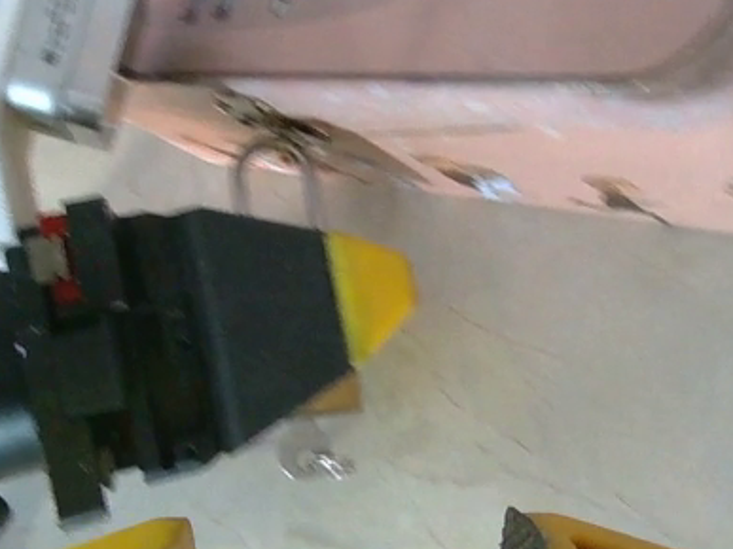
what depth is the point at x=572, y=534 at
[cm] Its depth is about 8.4 centimeters.
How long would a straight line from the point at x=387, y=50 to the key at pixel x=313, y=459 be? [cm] About 14.3 centimeters, straight-line.
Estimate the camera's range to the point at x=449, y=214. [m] 0.242 meters from the camera.
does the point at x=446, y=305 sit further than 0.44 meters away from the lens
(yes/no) no
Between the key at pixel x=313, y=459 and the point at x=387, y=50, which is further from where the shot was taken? the key at pixel x=313, y=459
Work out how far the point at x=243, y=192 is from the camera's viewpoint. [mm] That's 290 millimeters.
